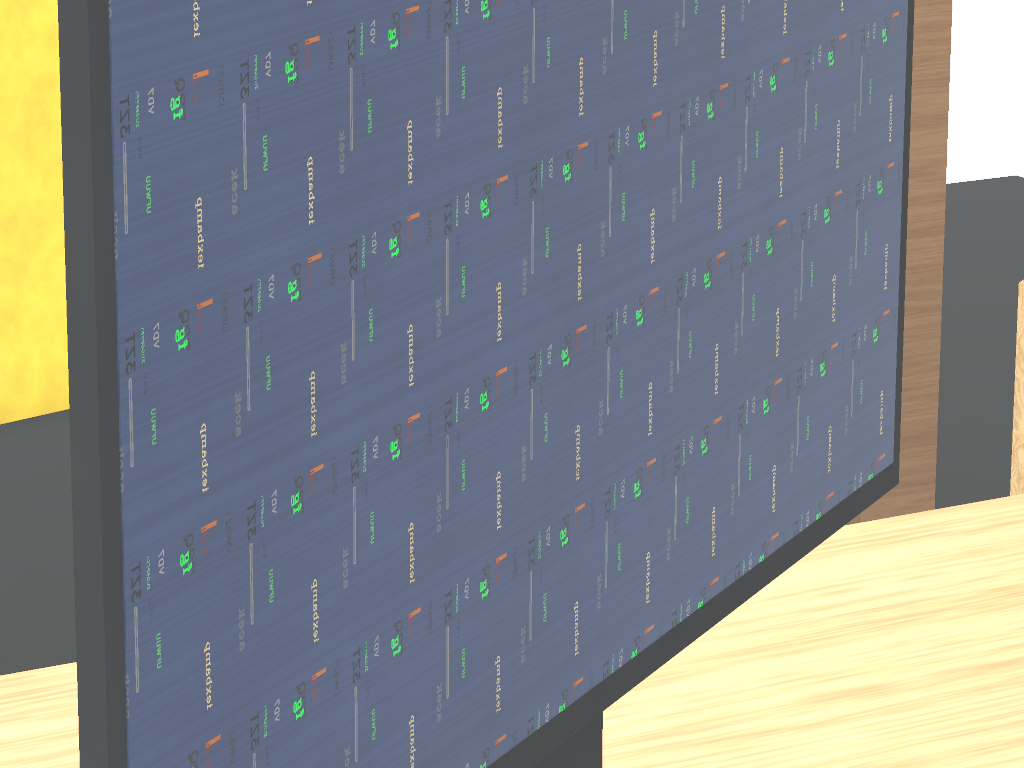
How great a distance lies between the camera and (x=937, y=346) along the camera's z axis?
286.3 cm

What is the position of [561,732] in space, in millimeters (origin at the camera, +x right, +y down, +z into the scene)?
(15, 109, 1114)

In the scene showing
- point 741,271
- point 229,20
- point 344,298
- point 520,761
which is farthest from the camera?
point 741,271

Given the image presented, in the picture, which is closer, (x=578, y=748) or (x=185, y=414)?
(x=185, y=414)

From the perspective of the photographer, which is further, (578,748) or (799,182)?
(799,182)

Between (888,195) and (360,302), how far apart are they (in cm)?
43.2

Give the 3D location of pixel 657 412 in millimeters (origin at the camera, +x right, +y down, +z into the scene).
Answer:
(47, 9, 1155)

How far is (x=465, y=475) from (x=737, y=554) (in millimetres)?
233

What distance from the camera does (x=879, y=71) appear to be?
1.32 metres

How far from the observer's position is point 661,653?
3.884 feet

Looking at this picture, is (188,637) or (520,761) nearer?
(188,637)

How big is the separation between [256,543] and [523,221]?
170 mm

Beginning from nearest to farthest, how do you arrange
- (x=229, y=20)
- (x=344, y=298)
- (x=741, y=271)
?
(x=229, y=20) → (x=344, y=298) → (x=741, y=271)

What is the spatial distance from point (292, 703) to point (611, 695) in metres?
0.22

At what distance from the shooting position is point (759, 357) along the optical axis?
1236mm

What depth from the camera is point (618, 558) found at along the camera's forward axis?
113.9 cm

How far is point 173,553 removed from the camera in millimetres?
876

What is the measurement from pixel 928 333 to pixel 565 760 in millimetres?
1747

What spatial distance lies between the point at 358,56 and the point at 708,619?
346 mm

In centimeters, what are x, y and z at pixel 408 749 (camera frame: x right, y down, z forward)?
(-2.9, 10.4, 101.2)

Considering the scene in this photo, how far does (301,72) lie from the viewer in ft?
2.98

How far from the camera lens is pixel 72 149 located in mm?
824

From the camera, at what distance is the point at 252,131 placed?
0.89 m
